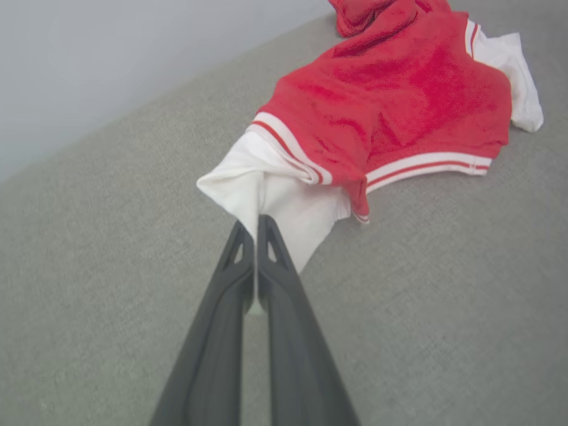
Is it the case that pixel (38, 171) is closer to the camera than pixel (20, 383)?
no
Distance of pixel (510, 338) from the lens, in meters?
approximately 0.197 m
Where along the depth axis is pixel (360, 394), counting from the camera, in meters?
approximately 0.184 m
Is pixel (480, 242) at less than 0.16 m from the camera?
no
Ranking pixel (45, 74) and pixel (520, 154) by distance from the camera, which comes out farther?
pixel (45, 74)
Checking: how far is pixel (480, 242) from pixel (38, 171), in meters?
approximately 0.455 m
